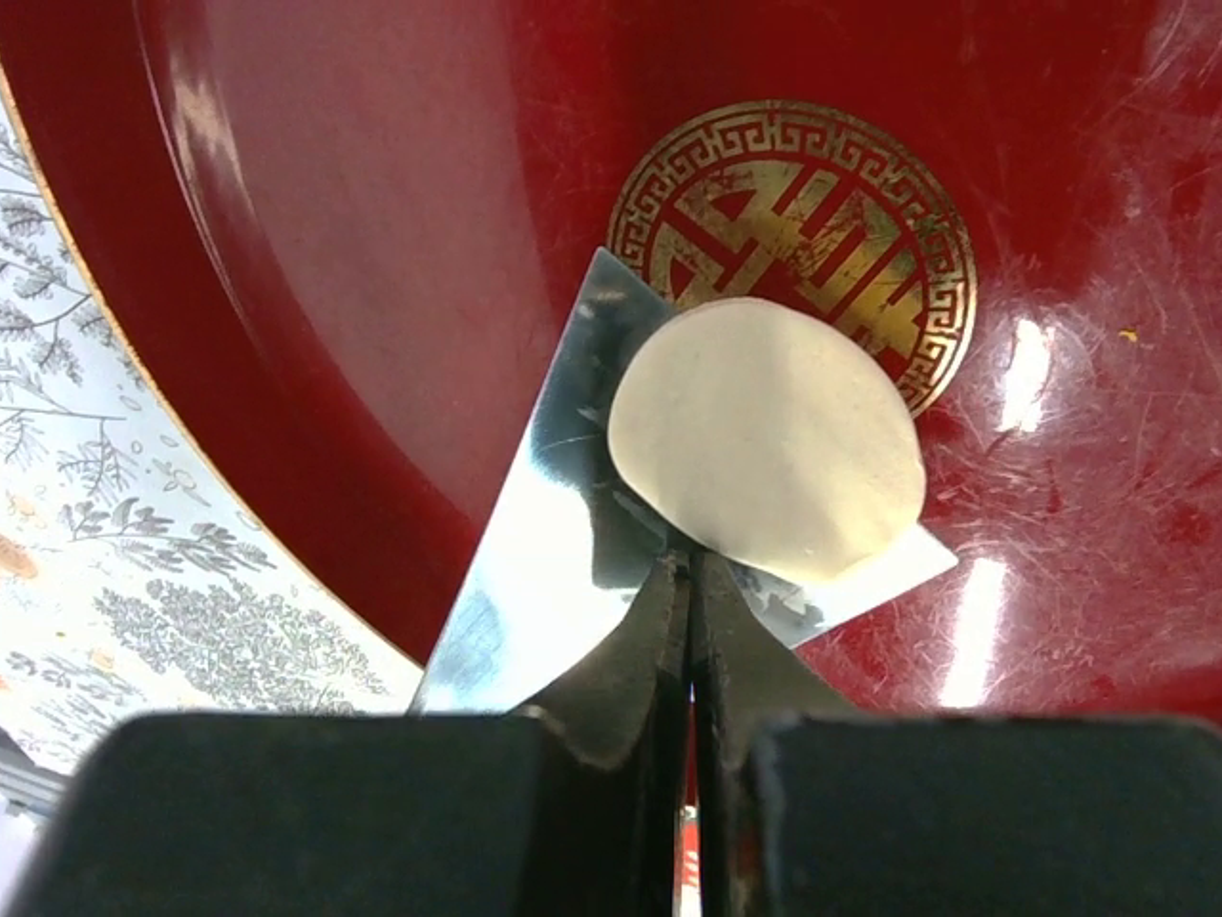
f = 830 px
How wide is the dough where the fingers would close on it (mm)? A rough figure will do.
~54 mm
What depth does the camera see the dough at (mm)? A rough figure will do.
~137 mm
